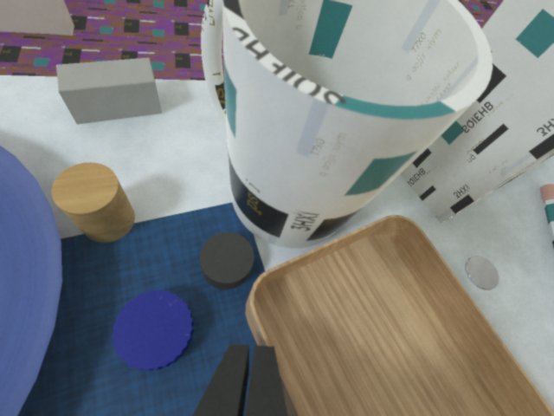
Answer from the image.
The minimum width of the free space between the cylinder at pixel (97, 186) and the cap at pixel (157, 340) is 3.7 centimetres.
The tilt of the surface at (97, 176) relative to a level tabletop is 0°.
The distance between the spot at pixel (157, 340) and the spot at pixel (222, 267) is 4.3 centimetres.
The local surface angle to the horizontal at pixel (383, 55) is 87°.
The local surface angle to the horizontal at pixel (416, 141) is 88°.
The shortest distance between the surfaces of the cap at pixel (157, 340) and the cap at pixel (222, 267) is 1.5 centimetres.
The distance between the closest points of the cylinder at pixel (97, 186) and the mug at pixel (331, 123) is 5.3 centimetres.
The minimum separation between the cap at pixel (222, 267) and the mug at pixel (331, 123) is 0.9 centimetres.
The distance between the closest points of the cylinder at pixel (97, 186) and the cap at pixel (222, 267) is 4.3 centimetres.
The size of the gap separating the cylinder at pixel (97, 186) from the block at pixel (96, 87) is 5.8 centimetres.
